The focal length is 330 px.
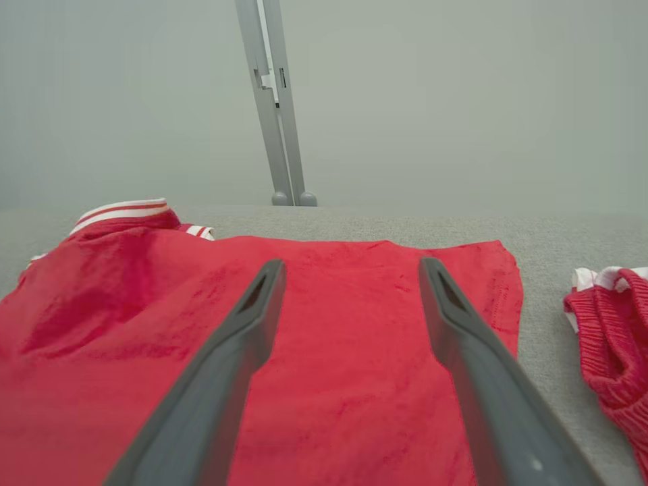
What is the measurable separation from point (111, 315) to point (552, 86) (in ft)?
2.44

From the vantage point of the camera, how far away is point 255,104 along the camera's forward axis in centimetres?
70.2

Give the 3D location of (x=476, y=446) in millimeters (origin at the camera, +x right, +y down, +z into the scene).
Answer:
(30, 40, 63)

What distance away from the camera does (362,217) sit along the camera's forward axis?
0.41 m

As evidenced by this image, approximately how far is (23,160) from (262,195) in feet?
2.17

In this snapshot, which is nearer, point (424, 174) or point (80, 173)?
point (424, 174)

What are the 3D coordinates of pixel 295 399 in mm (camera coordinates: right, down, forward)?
(-17, 93, 198)

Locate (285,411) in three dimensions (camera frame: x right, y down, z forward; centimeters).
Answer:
(-2.2, 9.6, 19.0)

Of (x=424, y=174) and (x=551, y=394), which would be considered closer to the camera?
(x=551, y=394)

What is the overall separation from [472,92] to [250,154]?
48.1 cm

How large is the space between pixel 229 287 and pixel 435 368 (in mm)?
156

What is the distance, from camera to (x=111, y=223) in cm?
29.4

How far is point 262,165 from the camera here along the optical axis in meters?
0.78

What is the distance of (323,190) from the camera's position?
78.3 centimetres

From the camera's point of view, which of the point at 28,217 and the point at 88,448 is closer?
the point at 88,448

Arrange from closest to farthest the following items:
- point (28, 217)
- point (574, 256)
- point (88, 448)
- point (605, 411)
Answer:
point (605, 411) → point (88, 448) → point (574, 256) → point (28, 217)

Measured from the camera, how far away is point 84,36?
68.3 cm

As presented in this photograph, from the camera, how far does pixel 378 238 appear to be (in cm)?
35.5

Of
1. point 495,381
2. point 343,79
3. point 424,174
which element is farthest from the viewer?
point 424,174

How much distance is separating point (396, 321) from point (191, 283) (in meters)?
0.16

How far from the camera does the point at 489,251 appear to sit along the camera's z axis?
0.28 m

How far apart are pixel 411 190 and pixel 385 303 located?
52.4 centimetres

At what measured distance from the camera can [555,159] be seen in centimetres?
64.2
